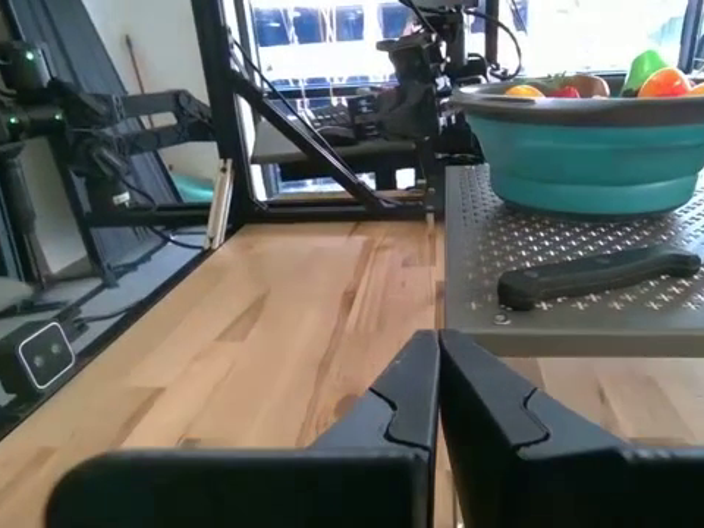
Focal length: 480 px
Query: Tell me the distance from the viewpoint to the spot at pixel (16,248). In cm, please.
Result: about 250.2 centimeters
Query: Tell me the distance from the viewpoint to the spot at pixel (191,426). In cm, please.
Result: about 35.9 centimeters
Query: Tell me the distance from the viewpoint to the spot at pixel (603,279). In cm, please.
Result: about 20.6 centimeters
